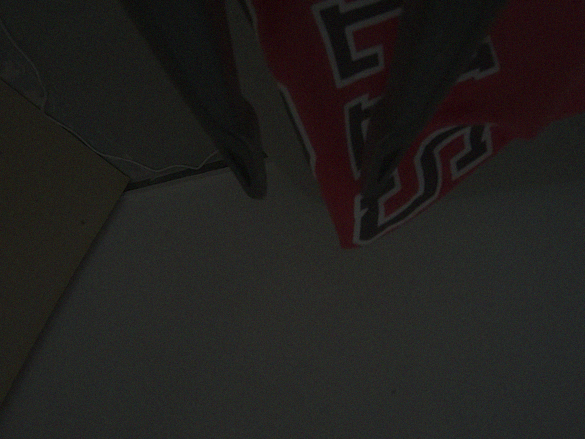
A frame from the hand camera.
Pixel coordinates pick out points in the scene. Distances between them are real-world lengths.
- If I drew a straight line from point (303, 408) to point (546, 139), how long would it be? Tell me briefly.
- Close to 38.9 centimetres.
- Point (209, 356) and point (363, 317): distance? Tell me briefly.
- My estimate is 24.6 centimetres.
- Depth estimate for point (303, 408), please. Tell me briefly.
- About 37.3 centimetres from the camera.
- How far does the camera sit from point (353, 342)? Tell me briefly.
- It's 40.1 centimetres away.
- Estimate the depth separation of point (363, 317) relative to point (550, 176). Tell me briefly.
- About 14.7 centimetres.
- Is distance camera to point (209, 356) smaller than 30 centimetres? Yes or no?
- no
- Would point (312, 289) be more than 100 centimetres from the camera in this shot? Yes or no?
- no
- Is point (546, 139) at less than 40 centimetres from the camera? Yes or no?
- yes
